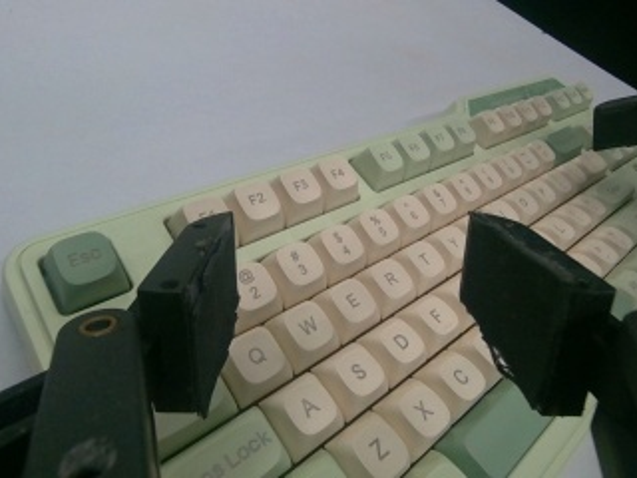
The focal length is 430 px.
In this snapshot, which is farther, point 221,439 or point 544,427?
point 544,427

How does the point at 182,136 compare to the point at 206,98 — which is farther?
the point at 206,98

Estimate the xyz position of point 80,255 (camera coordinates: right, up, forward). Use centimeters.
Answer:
(-6.4, -0.5, 11.4)

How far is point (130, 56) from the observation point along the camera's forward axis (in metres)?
0.248

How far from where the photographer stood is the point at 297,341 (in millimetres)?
125

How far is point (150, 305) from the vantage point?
6.9cm

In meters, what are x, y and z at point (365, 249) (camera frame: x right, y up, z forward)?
(0.017, -0.004, 0.156)

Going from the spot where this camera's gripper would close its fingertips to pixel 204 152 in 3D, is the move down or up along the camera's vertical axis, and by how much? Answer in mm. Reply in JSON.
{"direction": "up", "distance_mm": 45}

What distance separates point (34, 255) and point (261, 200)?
0.228 ft

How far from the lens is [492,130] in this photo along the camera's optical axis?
22.8cm

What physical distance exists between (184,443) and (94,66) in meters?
0.214

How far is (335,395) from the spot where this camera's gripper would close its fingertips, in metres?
0.042

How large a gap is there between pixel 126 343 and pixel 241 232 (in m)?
0.081

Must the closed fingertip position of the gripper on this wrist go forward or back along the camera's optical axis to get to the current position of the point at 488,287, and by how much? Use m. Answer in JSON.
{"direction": "back", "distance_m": 0.021}

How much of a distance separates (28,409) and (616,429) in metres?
0.086

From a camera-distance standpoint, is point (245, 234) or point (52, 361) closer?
point (52, 361)

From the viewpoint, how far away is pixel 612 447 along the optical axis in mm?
63

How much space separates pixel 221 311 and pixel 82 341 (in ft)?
0.092

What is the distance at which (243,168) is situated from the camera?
0.701 ft

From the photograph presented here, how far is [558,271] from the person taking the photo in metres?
0.072

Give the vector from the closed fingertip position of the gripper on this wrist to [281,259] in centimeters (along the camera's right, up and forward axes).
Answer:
(-1.8, -0.5, 2.5)

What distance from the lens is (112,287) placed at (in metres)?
0.118

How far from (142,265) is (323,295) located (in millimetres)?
56

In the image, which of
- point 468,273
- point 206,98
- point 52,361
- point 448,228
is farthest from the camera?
point 206,98

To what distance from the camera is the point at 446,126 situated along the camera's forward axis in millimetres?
216

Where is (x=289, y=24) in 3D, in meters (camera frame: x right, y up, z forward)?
(-0.023, 0.165, 0.332)

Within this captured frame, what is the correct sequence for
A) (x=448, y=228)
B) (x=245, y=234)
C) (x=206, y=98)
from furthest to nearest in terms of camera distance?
(x=206, y=98)
(x=448, y=228)
(x=245, y=234)
